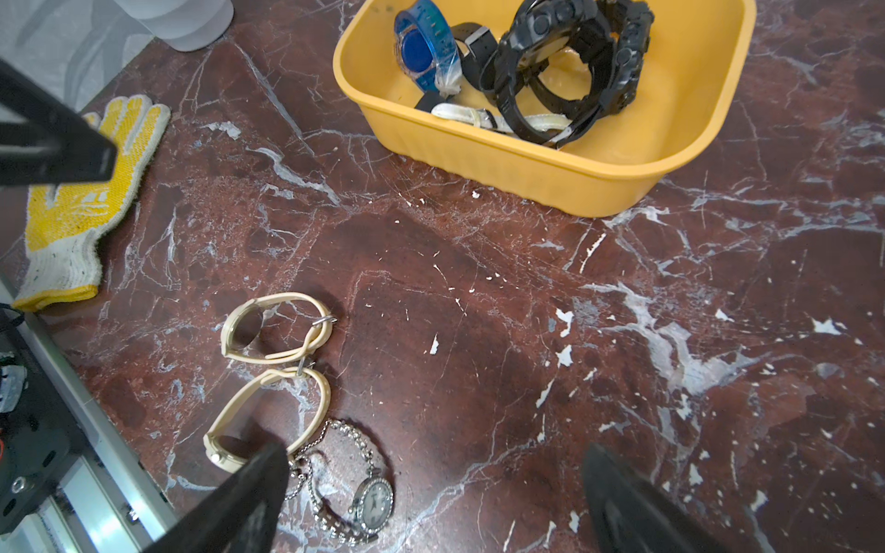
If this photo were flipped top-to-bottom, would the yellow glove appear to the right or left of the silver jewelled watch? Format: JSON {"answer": "left"}
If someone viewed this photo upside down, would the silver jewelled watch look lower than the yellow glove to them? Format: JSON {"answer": "no"}
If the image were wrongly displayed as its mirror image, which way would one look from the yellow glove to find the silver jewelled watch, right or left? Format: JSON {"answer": "left"}
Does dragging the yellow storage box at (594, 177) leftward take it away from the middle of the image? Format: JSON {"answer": "no"}
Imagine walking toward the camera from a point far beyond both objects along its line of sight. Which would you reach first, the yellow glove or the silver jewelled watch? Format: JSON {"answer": "the yellow glove"}
